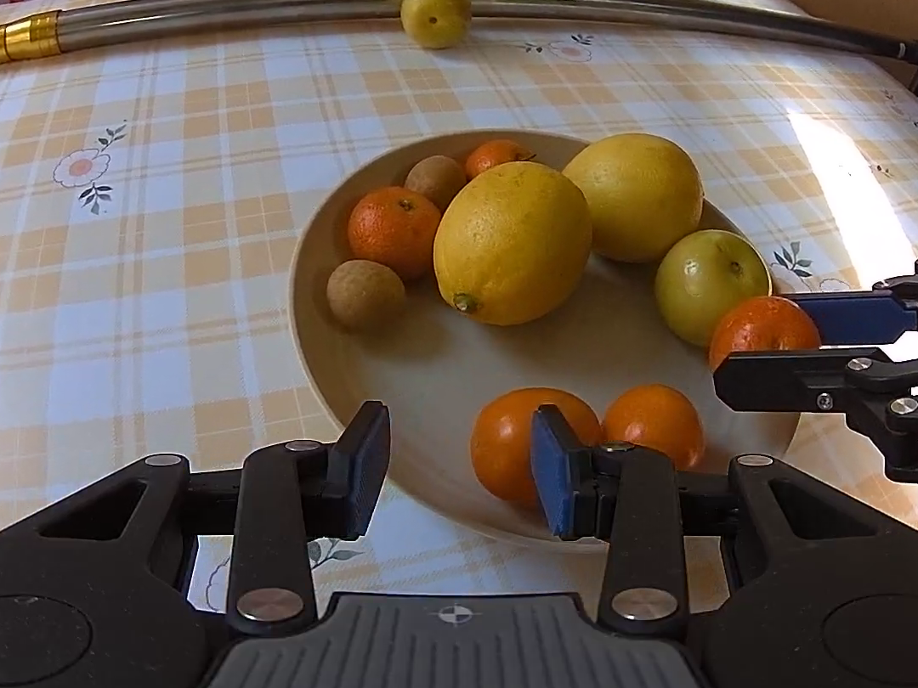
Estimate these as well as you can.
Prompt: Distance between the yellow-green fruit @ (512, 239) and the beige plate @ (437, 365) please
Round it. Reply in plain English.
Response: Close to 2 in.

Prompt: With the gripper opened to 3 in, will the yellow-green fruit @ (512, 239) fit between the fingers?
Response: Yes

